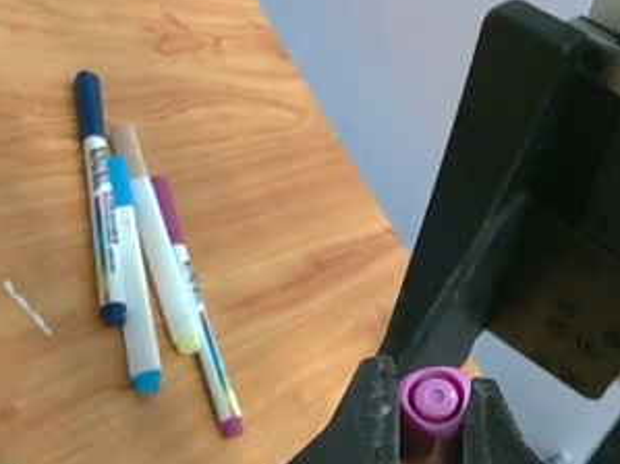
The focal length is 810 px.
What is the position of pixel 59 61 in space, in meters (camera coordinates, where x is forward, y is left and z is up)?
(0.436, 0.124, 0.085)

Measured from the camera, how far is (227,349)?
1.367 feet

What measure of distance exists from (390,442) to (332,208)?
0.498 meters

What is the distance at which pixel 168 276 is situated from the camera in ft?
1.309

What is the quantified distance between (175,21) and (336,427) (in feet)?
1.571

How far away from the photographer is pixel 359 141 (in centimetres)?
73.2

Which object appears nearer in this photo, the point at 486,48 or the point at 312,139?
the point at 486,48

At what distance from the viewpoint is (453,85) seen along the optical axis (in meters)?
0.691

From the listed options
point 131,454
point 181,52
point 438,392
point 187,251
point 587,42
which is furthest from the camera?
point 181,52

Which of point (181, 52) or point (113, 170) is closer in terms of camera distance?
point (113, 170)

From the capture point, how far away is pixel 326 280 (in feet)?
1.754

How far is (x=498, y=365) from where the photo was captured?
27.90 inches

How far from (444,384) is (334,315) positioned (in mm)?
391

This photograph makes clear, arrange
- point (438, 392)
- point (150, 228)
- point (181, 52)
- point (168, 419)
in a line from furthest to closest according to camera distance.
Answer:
1. point (181, 52)
2. point (150, 228)
3. point (168, 419)
4. point (438, 392)

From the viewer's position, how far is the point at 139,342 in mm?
358

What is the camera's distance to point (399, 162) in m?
0.722

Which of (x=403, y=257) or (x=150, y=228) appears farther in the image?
(x=403, y=257)

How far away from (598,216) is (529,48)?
0.044m

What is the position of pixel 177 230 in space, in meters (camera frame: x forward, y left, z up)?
(0.421, 0.065, 0.000)

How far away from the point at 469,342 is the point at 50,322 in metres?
0.193

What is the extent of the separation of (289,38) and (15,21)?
0.347 metres

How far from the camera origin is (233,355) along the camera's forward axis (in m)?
0.418

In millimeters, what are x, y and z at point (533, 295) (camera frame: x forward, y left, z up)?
(209, -59, -17)
